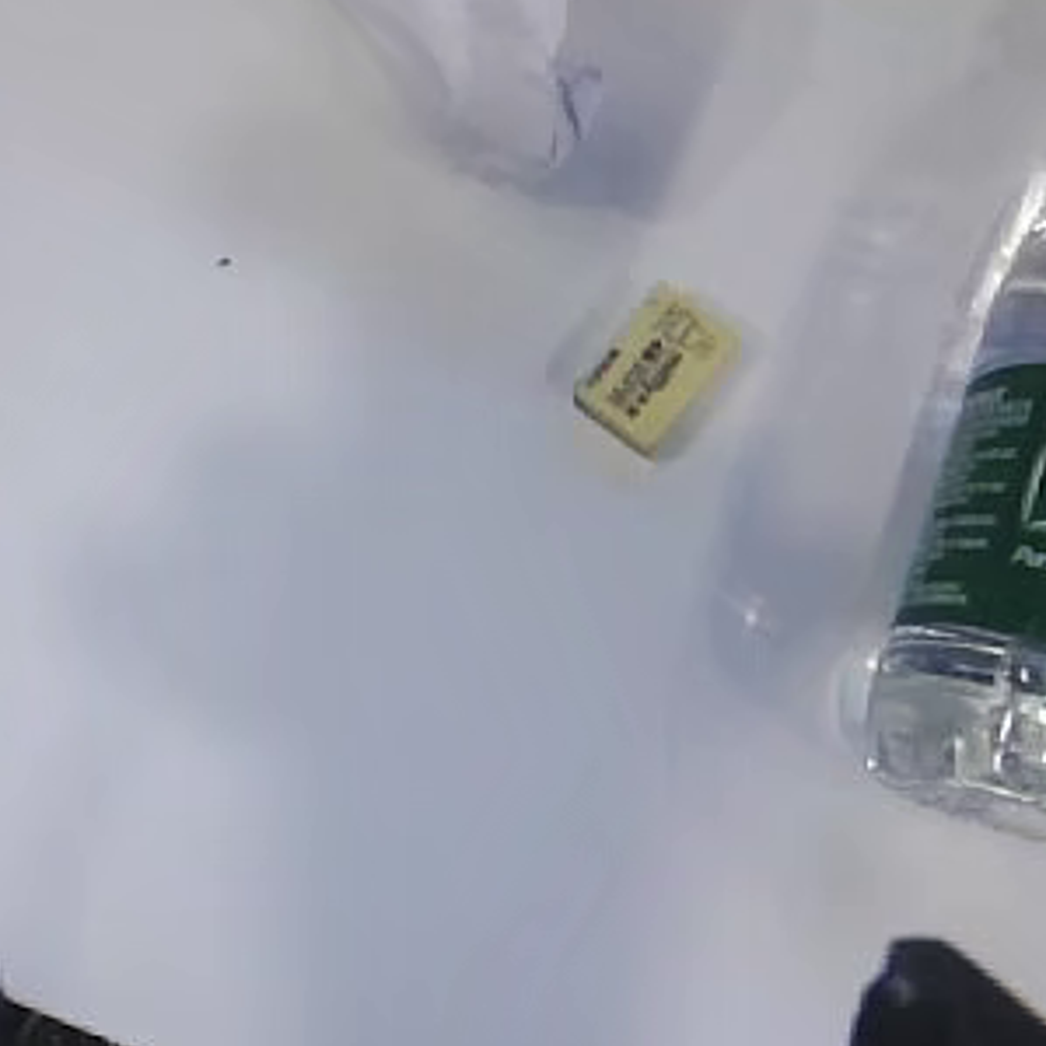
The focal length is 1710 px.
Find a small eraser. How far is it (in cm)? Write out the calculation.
Location: (652, 372)
Endpoints: (613, 431), (707, 309)
Apparent span = √((707 − 613)² + (431 − 309)²) = 154 px
Physical span ≈ 3.3 cm
Depth = focal length × physical span ÷ apparent span = 1710 × 3.3 ÷ 154 = 36.6 cm
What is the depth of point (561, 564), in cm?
37.8
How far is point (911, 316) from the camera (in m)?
0.38
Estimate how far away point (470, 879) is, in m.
0.37
